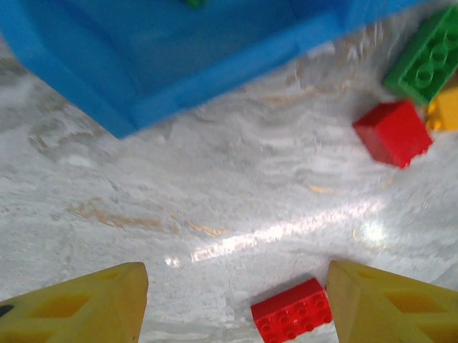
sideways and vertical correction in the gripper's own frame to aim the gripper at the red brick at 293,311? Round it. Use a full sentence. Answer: The alignment correction needed for the red brick at 293,311 in the gripper frame is 5 centimetres to the right and 13 centimetres down.
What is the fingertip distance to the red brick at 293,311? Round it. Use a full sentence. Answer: The separation between the fingertips and the red brick at 293,311 measures 17 centimetres.
